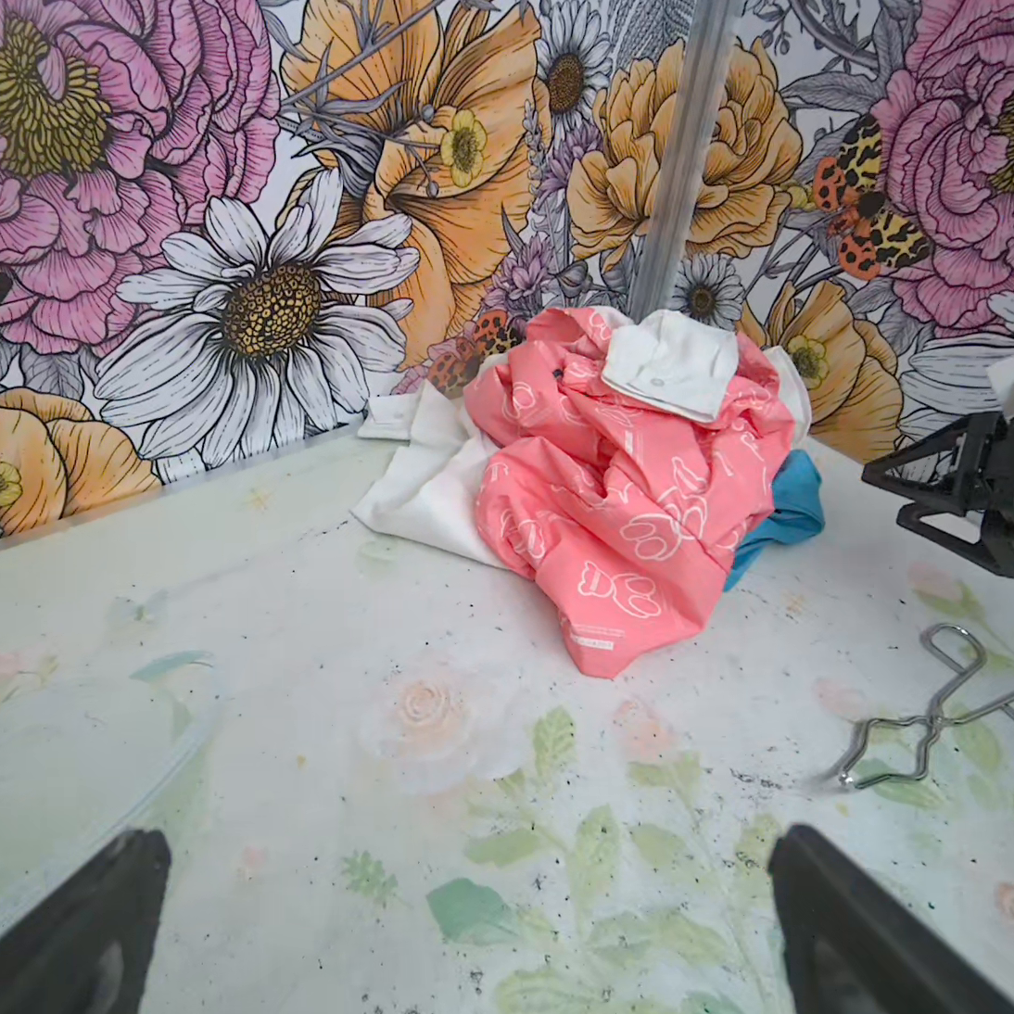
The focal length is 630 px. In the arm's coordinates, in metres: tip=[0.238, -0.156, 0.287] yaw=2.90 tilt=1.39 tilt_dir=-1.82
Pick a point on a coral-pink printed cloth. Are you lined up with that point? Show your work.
Coral-pink printed cloth: at (625, 495)
Where the gripper would land if lowered vertically: below the picture
Offset right in the picture ≈ 0.120 m
Offset up in the picture ≈ 0.315 m
Picture right, in the arm's axes = (cos(yaw), sin(yaw)) = (cos(2.90), sin(2.90)) = (-0.971, 0.239)
Picture up, in the arm's axes = (-sin(yaw), cos(yaw)) = (-0.239, -0.971)
Move = offset right × picture right + offset up × picture up = 0.120 × (-0.971, 0.239) + 0.315 × (-0.239, -0.971) = (-0.192, -0.277) m
Target = tip + move = (0.238, -0.156) + (-0.192, -0.277) = (0.046, -0.433) m
Length of the move = √((-0.192)² + (-0.277)²) = 0.337 m
Lined up (within 0.02 m)? 0.337 ≥ 0.02, so no
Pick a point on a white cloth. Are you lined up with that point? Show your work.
White cloth: at (421, 499)
Where the gripper would land if lowered vertically: below the picture
Offset right in the picture ≈ -0.028 m
Offset up in the picture ≈ 0.384 m
Picture right, in the arm's axes = (cos(yaw), sin(yaw)) = (cos(2.90), sin(2.90)) = (-0.971, 0.239)
Picture up, in the arm's axes = (-sin(yaw), cos(yaw)) = (-0.239, -0.971)
Move = offset right × picture right + offset up × picture up = -0.028 × (-0.971, 0.239) + 0.384 × (-0.239, -0.971) = (-0.065, -0.380) m
Target = tip + move = (0.238, -0.156) + (-0.065, -0.380) = (0.173, -0.536) m
Length of the move = √((-0.065)² + (-0.380)²) = 0.386 m
Lined up (within 0.02 m)? 0.386 ≥ 0.02, so no
